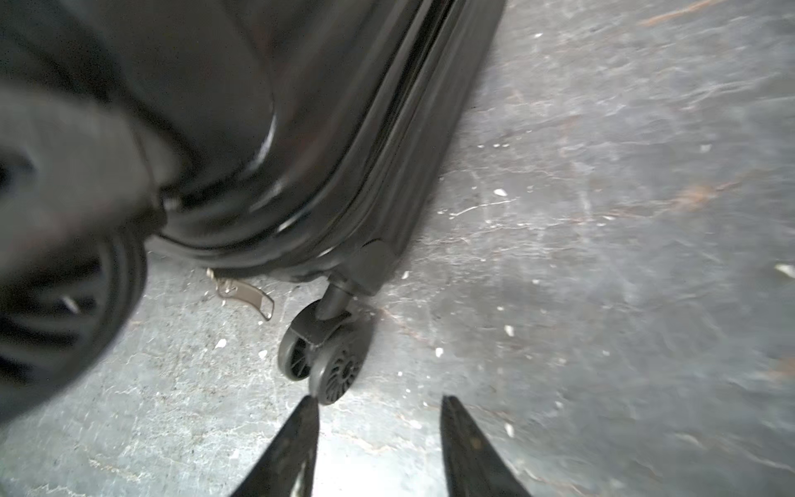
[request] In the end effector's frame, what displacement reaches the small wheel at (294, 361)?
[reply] left by 5.8 cm, down by 4.9 cm, forward by 6.4 cm
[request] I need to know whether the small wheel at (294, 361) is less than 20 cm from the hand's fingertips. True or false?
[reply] true
